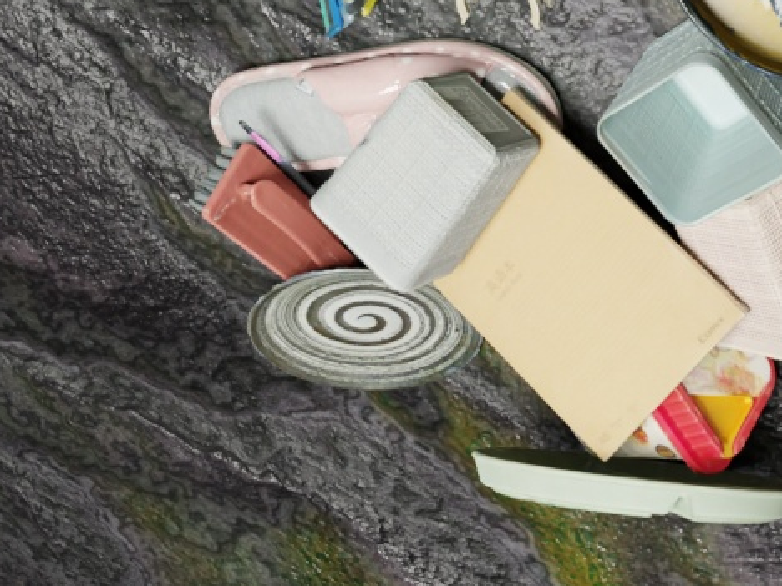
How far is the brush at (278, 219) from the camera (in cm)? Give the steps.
Opposite edges: (227, 164), (354, 263)
Actual size parallel to the image plane ≈ 11.9 cm
Size in pixels = √((354 − 227)² + (263 − 164)²) = 161 px
Focal length ≈ 1530 px
Depth = focal length × actual size / size in pixels = 1530 × 11.9 / 161 = 113.1 cm
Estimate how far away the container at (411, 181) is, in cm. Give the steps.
Opposite edges: (497, 97), (360, 261)
Actual size parallel to the image plane ≈ 13.8 cm
Size in pixels = √((497 − 360)² + (261 − 97)²) = 214 px
Depth = focal length × actual size / size in pixels = 1530 × 13.8 / 214 = 98.7 cm
